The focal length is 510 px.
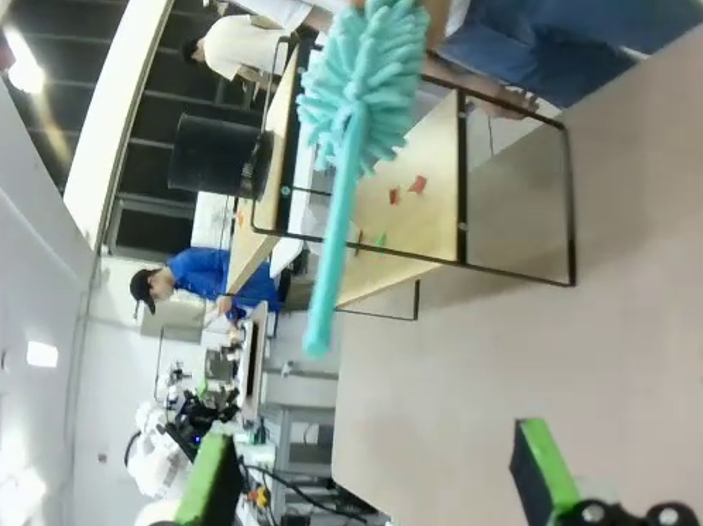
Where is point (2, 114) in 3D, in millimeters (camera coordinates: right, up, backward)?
(-2091, 929, -2463)

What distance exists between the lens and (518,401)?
59.3 centimetres

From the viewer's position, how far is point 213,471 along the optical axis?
0.388ft

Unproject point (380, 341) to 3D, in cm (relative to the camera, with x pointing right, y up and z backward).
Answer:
(6.0, -16.3, -103.8)

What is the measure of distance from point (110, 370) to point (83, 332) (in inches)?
22.34

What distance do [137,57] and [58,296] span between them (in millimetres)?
3225

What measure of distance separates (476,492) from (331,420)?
1.99 meters

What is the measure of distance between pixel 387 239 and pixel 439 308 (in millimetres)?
228

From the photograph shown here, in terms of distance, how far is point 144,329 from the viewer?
5.78 m

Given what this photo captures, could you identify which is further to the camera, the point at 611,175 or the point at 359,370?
the point at 359,370

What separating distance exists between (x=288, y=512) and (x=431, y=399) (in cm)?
186.9

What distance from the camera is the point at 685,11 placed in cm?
66.1

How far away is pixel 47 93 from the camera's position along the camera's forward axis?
5.17 meters

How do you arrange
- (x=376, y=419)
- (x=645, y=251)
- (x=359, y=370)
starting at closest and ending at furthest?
(x=645, y=251), (x=376, y=419), (x=359, y=370)

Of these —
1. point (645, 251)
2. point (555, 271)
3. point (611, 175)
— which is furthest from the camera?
point (555, 271)

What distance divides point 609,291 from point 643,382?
0.352 feet

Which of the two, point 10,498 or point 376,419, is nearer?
point 376,419

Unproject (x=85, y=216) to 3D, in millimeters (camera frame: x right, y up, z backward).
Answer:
(-3061, 574, -5297)

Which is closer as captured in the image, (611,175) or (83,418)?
(611,175)

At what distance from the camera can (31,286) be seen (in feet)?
11.68

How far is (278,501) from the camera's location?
7.472 ft

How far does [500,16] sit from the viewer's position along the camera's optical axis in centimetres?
70.7

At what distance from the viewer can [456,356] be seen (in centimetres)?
75.2
